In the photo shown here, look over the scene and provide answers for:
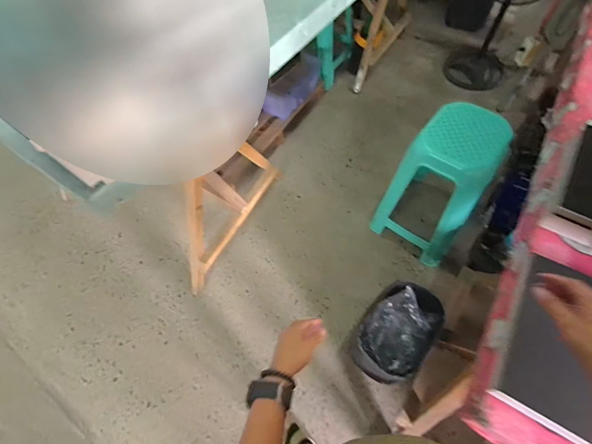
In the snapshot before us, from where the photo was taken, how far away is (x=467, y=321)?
1177 millimetres

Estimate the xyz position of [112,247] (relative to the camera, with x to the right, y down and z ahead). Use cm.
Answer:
(-96.6, 13.3, 161.4)

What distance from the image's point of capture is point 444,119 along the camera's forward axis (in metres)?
1.092

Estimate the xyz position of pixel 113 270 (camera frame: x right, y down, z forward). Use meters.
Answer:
(-0.924, 0.241, 1.556)

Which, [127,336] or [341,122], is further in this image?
[341,122]

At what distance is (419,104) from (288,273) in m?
1.363

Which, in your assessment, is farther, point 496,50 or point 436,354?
point 496,50

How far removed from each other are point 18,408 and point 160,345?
0.599m

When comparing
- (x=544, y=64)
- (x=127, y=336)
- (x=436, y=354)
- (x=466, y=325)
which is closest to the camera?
(x=436, y=354)

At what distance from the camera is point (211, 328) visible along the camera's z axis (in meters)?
1.362

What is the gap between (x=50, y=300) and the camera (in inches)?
57.85

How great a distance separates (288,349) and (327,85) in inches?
77.27

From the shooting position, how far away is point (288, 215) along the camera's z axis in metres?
1.638

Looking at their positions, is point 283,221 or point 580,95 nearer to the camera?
point 580,95

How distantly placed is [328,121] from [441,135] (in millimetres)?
998

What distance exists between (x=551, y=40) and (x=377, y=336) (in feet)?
6.037

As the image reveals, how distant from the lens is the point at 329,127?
192.7 centimetres

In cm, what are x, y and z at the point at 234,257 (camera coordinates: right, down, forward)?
(-30.5, 17.4, 151.7)

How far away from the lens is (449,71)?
7.030 feet

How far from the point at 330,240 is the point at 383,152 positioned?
2.127 ft

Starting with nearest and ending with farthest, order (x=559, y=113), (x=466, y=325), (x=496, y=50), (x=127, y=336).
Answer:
(x=559, y=113) → (x=466, y=325) → (x=127, y=336) → (x=496, y=50)

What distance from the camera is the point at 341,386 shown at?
1.214m

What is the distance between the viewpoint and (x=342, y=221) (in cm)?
158.3
